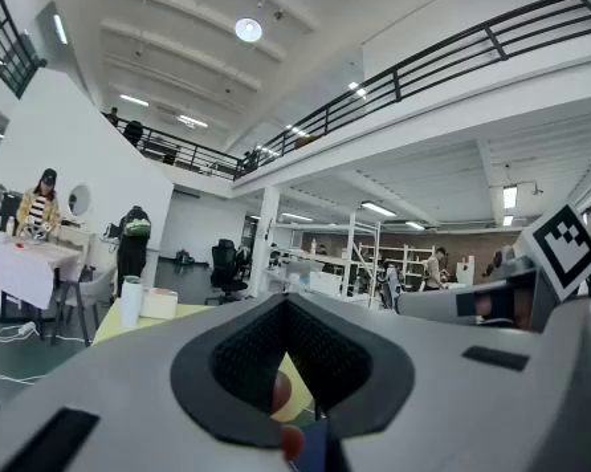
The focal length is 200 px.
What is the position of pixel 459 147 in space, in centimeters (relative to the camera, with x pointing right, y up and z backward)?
(212.2, 101.5, -200.7)

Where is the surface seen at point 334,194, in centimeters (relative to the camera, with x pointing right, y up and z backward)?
(100.8, 104.6, -498.7)

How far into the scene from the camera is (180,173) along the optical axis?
4963 millimetres

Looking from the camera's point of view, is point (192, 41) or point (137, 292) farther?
point (192, 41)

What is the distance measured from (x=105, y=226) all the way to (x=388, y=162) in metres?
5.241

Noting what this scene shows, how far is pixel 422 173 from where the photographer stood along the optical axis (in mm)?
2938

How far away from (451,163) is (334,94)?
4.545 m

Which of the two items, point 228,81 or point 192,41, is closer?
point 192,41

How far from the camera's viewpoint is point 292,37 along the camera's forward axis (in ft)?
12.438

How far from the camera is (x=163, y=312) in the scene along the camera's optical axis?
998 mm

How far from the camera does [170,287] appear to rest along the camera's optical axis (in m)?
3.785

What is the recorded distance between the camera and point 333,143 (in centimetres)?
254.3

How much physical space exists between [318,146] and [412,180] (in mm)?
1915

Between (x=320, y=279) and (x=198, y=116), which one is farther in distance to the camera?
(x=198, y=116)

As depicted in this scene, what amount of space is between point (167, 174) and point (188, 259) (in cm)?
303.5

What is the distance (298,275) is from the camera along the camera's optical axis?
316.9 cm

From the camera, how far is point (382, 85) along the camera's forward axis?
2.165 m

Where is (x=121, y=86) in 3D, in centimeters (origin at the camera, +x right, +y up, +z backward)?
(-716.0, 572.3, -495.9)

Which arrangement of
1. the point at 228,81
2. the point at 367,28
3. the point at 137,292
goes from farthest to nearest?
the point at 228,81, the point at 367,28, the point at 137,292

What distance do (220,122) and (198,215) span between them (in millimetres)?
4629

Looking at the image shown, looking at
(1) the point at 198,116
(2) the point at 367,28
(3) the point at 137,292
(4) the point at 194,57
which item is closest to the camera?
(3) the point at 137,292

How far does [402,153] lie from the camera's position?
1974 mm

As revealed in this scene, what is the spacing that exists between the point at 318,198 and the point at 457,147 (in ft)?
12.275
